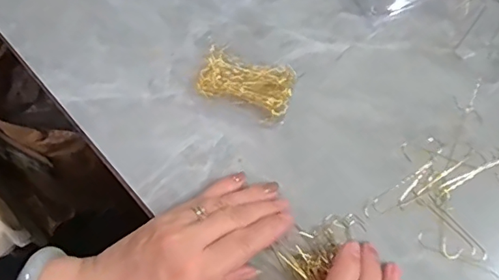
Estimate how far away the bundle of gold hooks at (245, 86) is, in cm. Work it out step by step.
Edge pixels: (203, 67), (291, 96)
True size ≈ 7.3 cm
Size in the image = √((291 − 203)² + (96 − 67)²) = 93 px
Focal length ≈ 490 px
Depth = focal length × true size / size in the image = 490 × 7.3 / 93 = 38.5 cm
